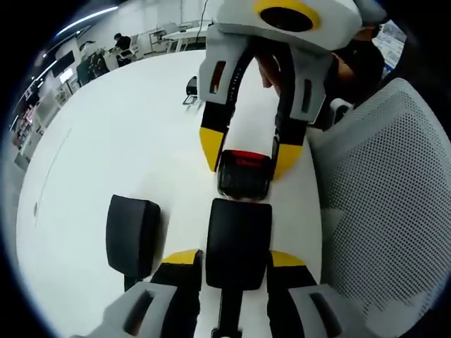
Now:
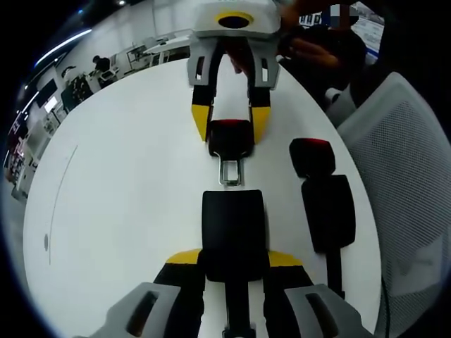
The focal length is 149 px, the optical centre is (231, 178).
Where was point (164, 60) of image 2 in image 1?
[182, 48]
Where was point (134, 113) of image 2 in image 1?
[115, 105]
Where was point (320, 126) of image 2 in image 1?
hidden
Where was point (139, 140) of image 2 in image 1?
[108, 134]
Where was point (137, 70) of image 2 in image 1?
[157, 53]
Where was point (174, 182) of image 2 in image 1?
[115, 177]
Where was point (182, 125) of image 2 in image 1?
[140, 124]
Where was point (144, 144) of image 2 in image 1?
[109, 138]
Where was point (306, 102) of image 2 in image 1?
hidden
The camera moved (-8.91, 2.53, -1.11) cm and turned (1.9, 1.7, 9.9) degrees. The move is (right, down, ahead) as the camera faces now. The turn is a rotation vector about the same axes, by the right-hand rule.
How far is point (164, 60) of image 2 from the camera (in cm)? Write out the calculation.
In image 1: (182, 48)
Lens distortion: too large to triangulate
Depth ~ 122.9 cm
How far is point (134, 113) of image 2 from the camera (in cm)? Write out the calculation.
In image 1: (115, 105)
Lens distortion: too large to triangulate
Depth ~ 23.2 cm
